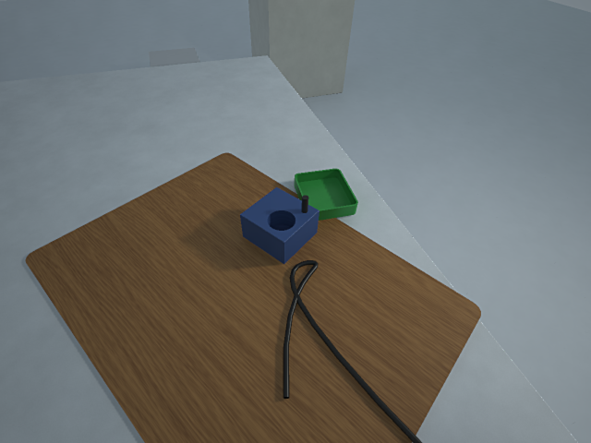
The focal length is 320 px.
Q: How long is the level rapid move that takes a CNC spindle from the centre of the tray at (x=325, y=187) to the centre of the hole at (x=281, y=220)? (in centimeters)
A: 9.5
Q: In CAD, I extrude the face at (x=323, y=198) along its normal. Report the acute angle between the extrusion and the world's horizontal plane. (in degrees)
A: 90
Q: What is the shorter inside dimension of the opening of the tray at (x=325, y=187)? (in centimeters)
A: 6.2
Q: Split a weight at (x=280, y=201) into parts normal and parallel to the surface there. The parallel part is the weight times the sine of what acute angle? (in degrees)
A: 0
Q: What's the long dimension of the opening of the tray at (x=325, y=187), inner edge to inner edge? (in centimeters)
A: 7.3
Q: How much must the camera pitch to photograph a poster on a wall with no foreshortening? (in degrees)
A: 46
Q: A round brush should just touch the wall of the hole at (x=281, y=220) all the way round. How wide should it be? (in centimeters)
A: 3.1
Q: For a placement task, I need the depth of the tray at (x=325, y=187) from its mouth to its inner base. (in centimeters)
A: 1.4
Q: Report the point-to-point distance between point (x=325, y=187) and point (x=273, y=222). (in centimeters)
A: 11.0
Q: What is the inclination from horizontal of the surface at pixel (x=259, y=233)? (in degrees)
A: 89
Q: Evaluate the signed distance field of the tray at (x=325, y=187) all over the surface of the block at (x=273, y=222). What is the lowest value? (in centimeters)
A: 0.9
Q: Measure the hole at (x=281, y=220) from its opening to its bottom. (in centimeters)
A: 2.3
